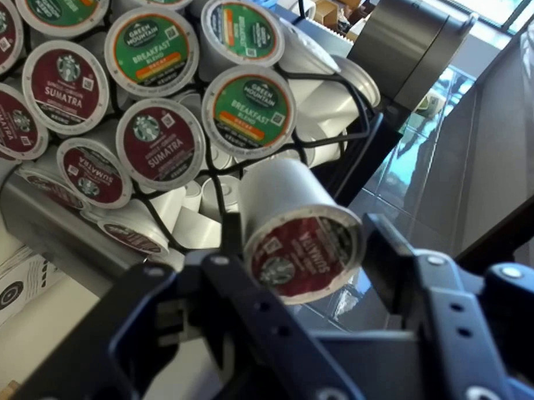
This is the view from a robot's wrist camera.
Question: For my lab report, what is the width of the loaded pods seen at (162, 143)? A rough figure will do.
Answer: 5 cm

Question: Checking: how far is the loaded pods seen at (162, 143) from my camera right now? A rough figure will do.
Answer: 23 cm

